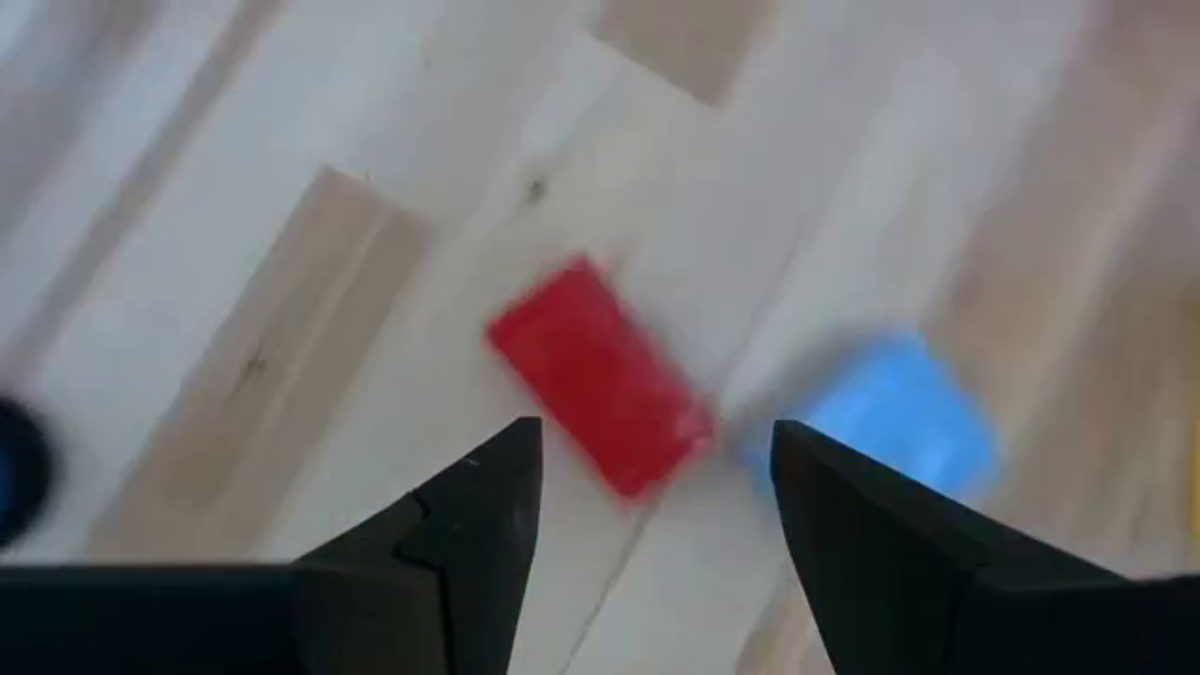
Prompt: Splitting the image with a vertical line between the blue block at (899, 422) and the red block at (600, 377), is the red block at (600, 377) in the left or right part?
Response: left

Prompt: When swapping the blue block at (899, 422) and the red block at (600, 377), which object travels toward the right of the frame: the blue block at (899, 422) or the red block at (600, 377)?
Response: the red block

